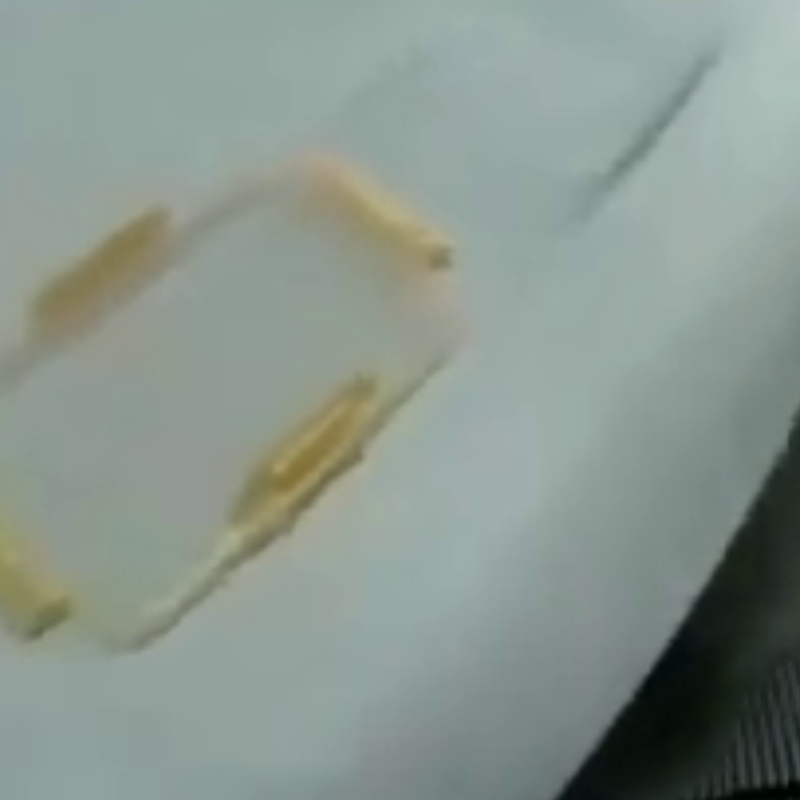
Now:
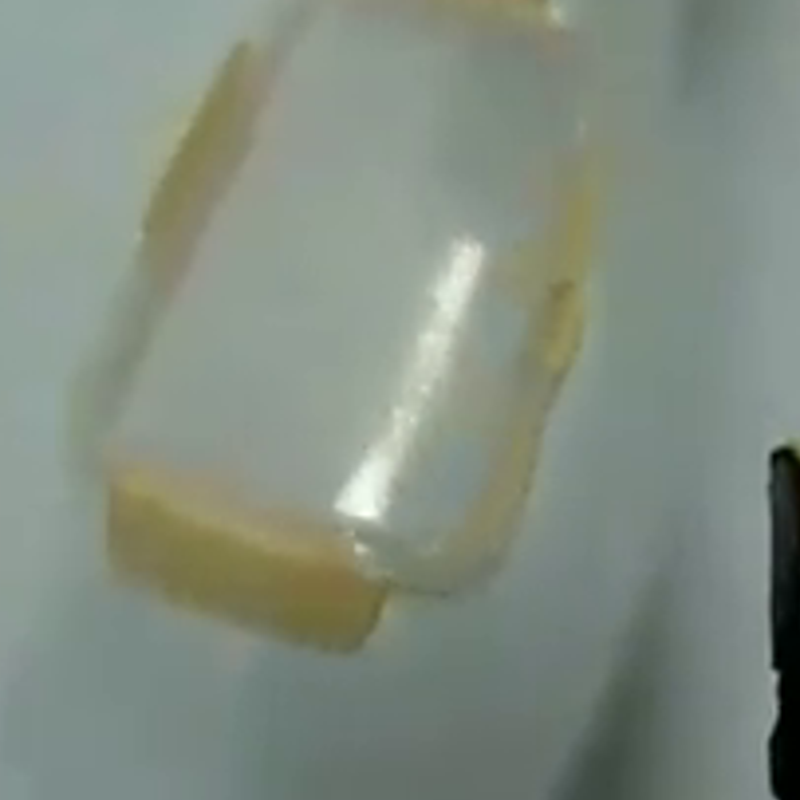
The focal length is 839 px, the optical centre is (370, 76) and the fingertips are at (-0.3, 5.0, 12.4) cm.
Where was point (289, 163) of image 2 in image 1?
[166, 313]
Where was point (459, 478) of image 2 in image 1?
[152, 574]
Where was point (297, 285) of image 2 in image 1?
[122, 400]
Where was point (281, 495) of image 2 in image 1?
[32, 531]
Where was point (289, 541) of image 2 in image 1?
[25, 563]
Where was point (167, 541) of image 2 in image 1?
out of view
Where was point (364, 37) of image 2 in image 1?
[279, 241]
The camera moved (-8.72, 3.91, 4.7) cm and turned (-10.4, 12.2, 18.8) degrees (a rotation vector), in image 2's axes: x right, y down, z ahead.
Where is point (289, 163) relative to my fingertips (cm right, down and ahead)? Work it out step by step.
In image 1: (166, 313)
Lens distortion: small
Without the rotation = (166, 313) rotated by (10.4, -12.2, -18.8) degrees = (47, 250)
Parallax in x = 47 - 289 = -242 px
Pixels from centre = 47 - 370 = -323 px
Depth = (focal length × move right - pixels from centre × move ahead) / parallax = (839 × (-8.72) - (-323) × 4.7) / (-242) = (-7316.08 - (-1518.1)) / (-242) = -5797.98 / (-242) = 24.0 cm
Right of the camera = (x - centre x) × depth / focal length = (289 - 370) × 24.0 / 839 = -2.3 cm
Down from the camera = (y - centre y) × depth / focal length = (163 - 76) × 24.0 / 839 = 2.5 cm
From the fingertips = (right, down, depth) - fingertips = (-2.3, 2.5, 24.0) - (-0.3, 5.0, 12.4) = (-2.0, -2.5, 11.6) cm
If I closed now, would that point be between the fingertips? no
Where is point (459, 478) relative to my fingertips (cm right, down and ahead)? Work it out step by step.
In image 1: (152, 574)
Lens distortion: noticeable, but triangulation still works here
Without the rotation = (152, 574) rotated by (10.4, -12.2, -18.8) degrees = (129, 478)
Parallax in x = 129 - 459 = -330 px
Pixels from centre = 129 - 370 = -241 px
Depth = (focal length × move right - pixels from centre × move ahead) / parallax = (839 × (-8.72) - (-241) × 4.7) / (-330) = (-7316.08 - (-1132.7)) / (-330) = -6183.38 / (-330) = 18.7 cm
Right of the camera ≈ 2.2 cm
Down from the camera ≈ 9.8 cm
From the fingertips = (right, down, depth) - fingertips = (2.2, 9.8, 18.7) - (-0.3, 5.0, 12.4) = (2.5, 4.8, 6.3) cm
If I closed now, would that point be between the fingertips? no
